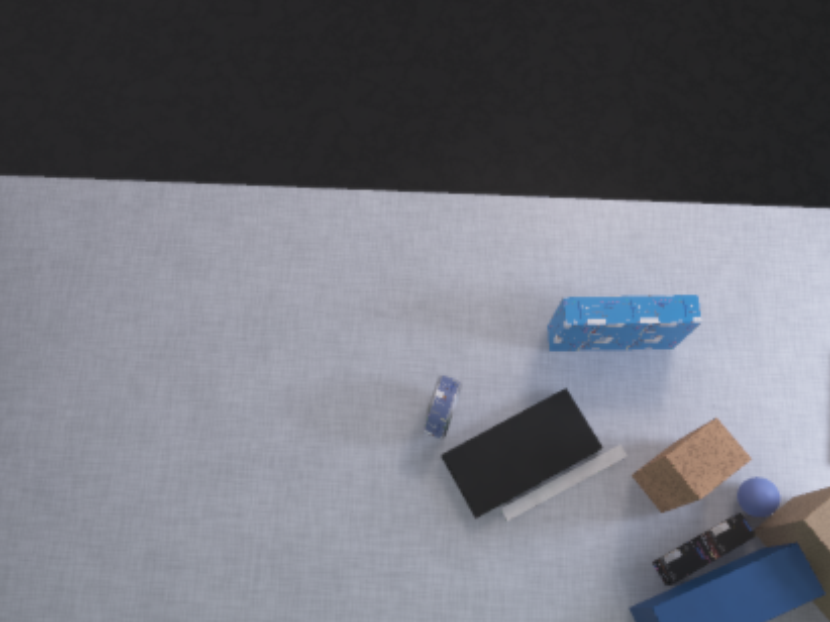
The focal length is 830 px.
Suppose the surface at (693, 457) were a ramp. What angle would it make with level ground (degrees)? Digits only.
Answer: 0
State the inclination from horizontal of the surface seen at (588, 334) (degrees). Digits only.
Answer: 89
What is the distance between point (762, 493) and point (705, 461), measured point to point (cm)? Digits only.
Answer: 15
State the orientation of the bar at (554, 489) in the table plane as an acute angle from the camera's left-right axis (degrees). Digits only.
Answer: 28
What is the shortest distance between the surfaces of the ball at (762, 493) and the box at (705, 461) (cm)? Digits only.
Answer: 4
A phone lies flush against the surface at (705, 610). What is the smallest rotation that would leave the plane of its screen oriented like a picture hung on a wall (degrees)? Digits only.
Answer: 90
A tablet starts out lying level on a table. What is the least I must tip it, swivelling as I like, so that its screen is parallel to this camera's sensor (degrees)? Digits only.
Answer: 20
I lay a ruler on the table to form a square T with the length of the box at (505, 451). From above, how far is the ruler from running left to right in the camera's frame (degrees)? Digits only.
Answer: 57
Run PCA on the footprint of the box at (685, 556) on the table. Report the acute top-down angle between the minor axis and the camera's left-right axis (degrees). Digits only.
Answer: 57
